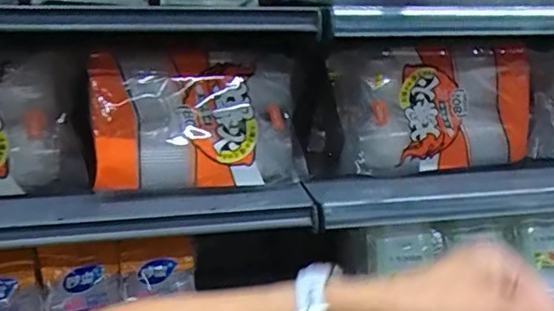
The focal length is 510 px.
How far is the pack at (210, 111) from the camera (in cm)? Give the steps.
Opposite edges: (92, 121), (292, 113)
True size ≈ 31.0 cm
Size in pixels = √((292 - 92)² + (121 - 113)²) = 200 px
Distance from the camera = focal length × true size / size in pixels = 510 × 31.0 / 200 = 79.0 cm
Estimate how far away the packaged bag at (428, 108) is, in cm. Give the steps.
Opposite edges: (337, 112), (530, 103)
True size ≈ 33.7 cm
Size in pixels = √((530 - 337)² + (112 - 103)²) = 193 px
Distance from the camera = focal length × true size / size in pixels = 510 × 33.7 / 193 = 89.1 cm
